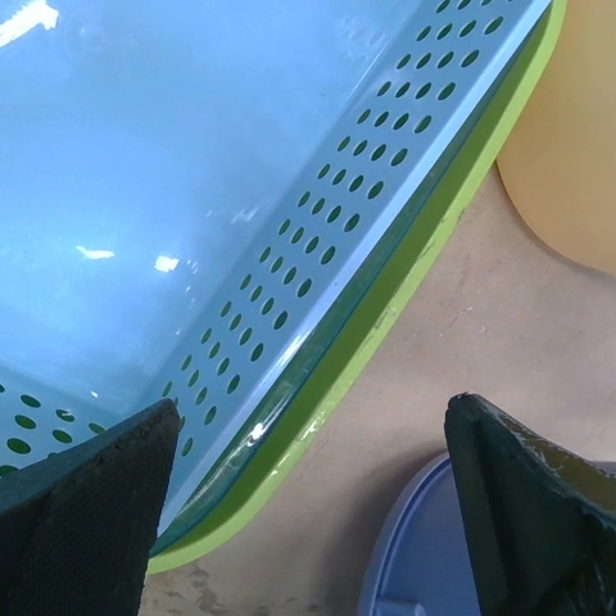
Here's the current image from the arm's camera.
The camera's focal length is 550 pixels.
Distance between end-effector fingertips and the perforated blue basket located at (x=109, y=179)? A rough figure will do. About 149 mm from the perforated blue basket.
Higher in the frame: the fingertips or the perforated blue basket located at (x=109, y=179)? The perforated blue basket located at (x=109, y=179) is higher in the frame.
